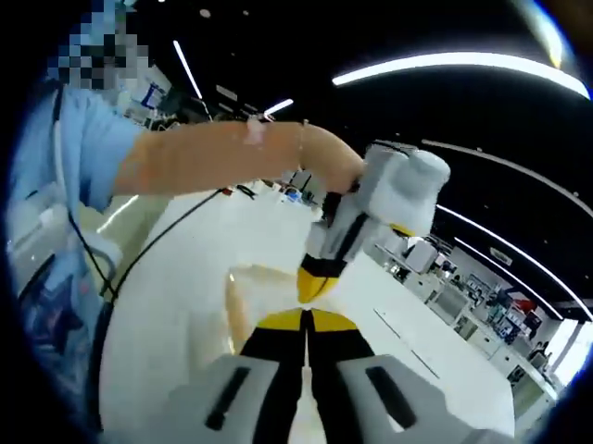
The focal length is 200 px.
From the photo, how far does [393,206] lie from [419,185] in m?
0.029

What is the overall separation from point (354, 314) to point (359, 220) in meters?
0.218

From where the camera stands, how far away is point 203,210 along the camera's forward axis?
363 millimetres

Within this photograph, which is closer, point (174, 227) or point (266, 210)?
point (174, 227)

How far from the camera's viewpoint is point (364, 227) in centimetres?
17.0

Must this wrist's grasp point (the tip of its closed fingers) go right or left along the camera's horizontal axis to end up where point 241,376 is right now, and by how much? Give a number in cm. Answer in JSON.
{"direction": "left", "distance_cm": 3.2}

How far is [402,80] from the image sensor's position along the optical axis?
1.789 metres

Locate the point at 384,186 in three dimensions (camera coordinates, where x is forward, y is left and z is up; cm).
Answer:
(14.5, -6.1, 3.1)

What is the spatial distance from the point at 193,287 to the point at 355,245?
0.170 metres

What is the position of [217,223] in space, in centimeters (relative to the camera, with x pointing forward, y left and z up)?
(34.7, 17.2, 0.3)

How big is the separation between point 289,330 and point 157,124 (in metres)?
6.307

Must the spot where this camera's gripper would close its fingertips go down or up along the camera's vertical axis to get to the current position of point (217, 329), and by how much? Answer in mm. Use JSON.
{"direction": "down", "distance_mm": 39}

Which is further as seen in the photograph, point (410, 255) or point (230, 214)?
point (410, 255)

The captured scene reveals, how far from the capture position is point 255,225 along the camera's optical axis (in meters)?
0.469

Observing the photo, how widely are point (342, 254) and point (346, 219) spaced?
0.114 feet

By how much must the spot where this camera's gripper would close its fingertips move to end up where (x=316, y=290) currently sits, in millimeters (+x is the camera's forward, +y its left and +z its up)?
(65, 2, -13)

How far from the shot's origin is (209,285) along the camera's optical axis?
190 mm

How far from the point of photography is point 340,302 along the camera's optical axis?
1.090 feet

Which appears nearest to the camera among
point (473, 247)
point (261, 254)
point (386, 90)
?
point (261, 254)

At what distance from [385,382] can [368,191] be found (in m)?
0.135

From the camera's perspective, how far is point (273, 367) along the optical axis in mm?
52

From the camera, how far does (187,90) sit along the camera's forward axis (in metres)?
4.262

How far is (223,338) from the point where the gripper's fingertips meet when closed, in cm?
9.5

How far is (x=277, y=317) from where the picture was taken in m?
0.097

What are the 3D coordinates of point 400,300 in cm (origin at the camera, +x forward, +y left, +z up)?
(53.2, -29.5, -23.8)

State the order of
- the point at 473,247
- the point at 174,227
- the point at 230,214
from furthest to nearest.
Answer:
the point at 473,247, the point at 230,214, the point at 174,227

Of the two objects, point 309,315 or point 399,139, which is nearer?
point 309,315
